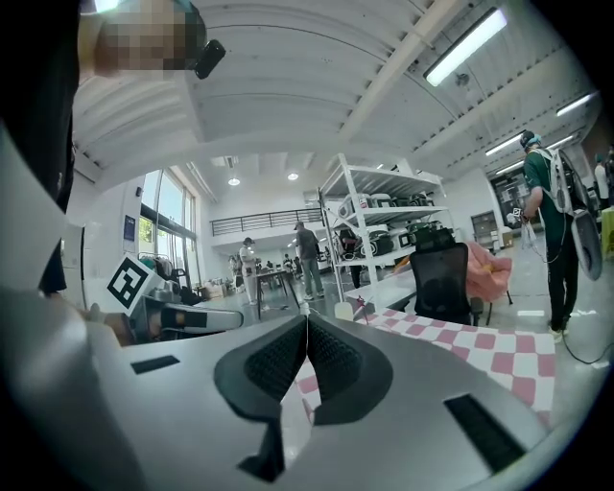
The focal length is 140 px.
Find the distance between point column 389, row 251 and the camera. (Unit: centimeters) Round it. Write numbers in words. One hundred forty-one centimetres.
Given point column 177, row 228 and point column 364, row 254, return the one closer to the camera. Point column 364, row 254.
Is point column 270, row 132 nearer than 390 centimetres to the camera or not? Yes.
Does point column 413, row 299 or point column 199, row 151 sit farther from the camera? Point column 199, row 151.
